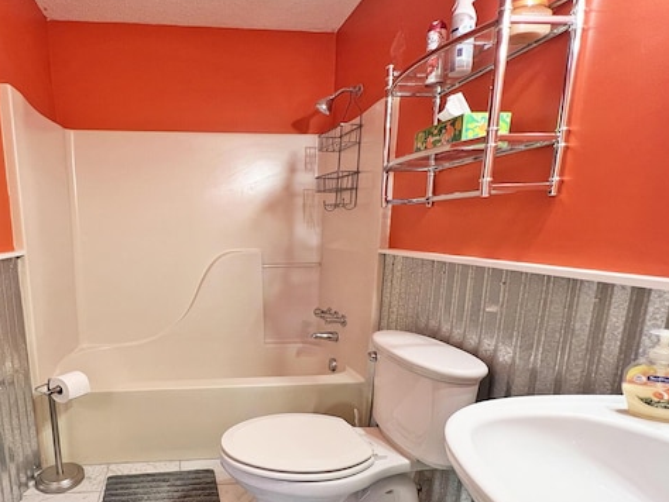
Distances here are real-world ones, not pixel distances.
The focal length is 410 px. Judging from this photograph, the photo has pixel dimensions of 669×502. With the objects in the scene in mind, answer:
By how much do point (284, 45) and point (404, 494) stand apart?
2439 millimetres

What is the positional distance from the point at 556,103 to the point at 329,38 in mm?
1866

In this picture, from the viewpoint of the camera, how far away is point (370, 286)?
1950 mm

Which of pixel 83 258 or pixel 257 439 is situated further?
pixel 83 258

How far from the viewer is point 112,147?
2382 mm

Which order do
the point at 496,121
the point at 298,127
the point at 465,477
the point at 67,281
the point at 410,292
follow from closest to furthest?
the point at 465,477 < the point at 496,121 < the point at 410,292 < the point at 67,281 < the point at 298,127

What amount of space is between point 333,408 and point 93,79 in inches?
88.8

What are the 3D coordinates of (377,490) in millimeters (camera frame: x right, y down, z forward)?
(148, 838, 1395)

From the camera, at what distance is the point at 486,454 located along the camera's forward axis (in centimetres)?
68

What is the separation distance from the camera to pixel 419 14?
1709 mm

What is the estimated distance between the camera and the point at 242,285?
8.27ft

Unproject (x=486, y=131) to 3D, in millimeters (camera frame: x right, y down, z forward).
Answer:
(364, -284, 1072)

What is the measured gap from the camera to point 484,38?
49.6 inches

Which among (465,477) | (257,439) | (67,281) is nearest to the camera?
(465,477)

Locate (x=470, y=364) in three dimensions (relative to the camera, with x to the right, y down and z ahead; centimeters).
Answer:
(39, 34, 122)

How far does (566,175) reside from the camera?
108 centimetres

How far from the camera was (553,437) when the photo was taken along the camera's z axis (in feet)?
2.49

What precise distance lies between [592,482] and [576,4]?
101 centimetres

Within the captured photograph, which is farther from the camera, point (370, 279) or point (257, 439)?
point (370, 279)

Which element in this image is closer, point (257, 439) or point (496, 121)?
point (496, 121)

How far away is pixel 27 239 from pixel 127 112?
105 centimetres

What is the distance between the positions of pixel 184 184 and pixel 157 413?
1351mm

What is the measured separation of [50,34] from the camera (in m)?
2.29
